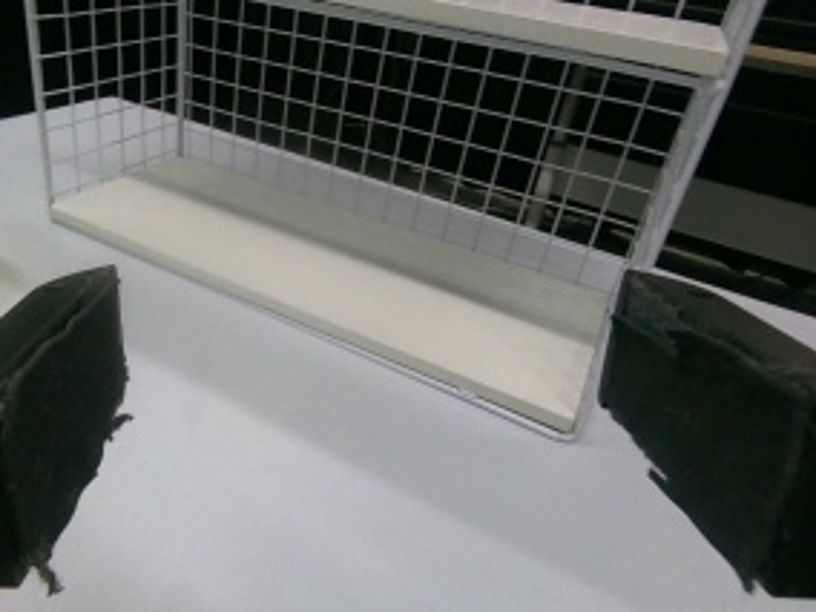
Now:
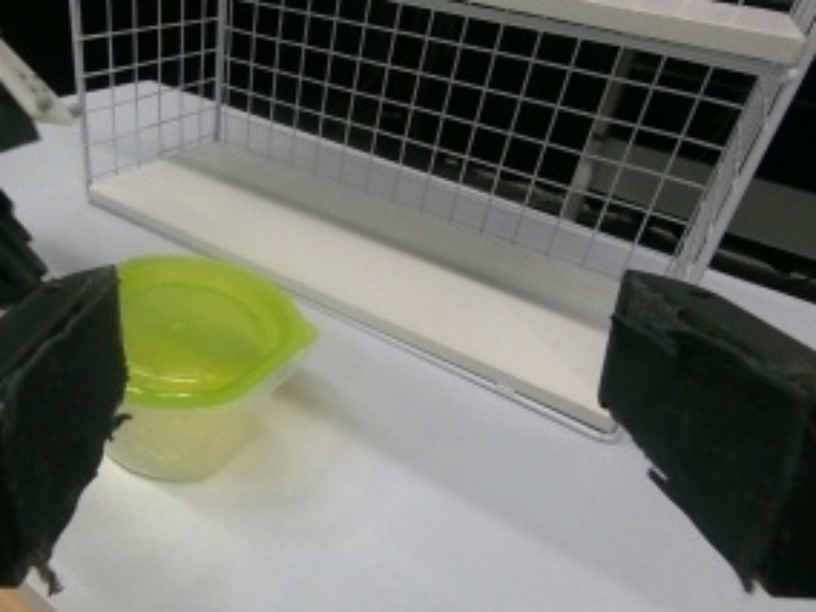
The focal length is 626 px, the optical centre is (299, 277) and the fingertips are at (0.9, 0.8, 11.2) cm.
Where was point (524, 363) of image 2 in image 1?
[487, 368]
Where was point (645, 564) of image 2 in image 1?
[606, 562]
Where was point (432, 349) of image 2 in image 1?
[394, 356]
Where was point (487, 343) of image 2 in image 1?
[449, 349]
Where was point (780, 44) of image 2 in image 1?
[707, 57]
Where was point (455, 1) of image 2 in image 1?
[407, 18]
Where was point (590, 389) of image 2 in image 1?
[551, 392]
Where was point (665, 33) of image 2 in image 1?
[602, 47]
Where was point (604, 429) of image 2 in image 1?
[563, 429]
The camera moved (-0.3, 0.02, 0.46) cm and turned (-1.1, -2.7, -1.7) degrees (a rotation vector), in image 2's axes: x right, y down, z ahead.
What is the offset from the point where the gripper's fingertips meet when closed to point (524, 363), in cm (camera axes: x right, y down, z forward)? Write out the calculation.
Same point in image 1: (487, 368)
Lens distortion: small
Without the rotation = (487, 368) rotated by (1.1, 2.7, 1.7) degrees = (516, 363)
Parallax in x = 516 − 524 = -8 px, too small to triangulate
Estimated depth ≈ 34.5 cm
Right of the camera = (x − centre x) × depth / focal length = (524 − 299) × 34.5 / 626 = 12.4 cm
Down from the camera = (y − centre y) × depth / focal length = (363 − 277) × 34.5 / 626 = 4.7 cm
From the fingertips = (right, down, depth) − fingertips = (12.4, 4.7, 34.5) − (0.9, 0.8, 11.2) = (11.5, 3.9, 23.3) cm
If I closed now, would that point be between the fingertips? no
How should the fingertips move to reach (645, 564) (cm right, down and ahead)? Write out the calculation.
Same point in image 1: (606, 562)
Lens distortion: small
Without the rotation = (606, 562) rotated by (1.1, 2.7, 1.7) degrees = (632, 564)
Parallax in x = 632 − 645 = -13 px
Pixels from centre = 632 − 299 = 333 px
Depth = (focal length × move right − pixels from centre × move ahead) / parallax = (626 × (-0.3) − 333 × 0.46) / (-13) = (-187.8 − 153.18) / (-13) = -340.98 / (-13) = 26.2 cm
Right of the camera ≈ 14.6 cm
Down from the camera ≈ 12.2 cm
From the fingertips = (right, down, depth) − fingertips = (14.6, 12.2, 26.2) − (0.9, 0.8, 11.2) = (13.7, 11.4, 15.0) cm
If I closed now, would that point be between the fingertips? no
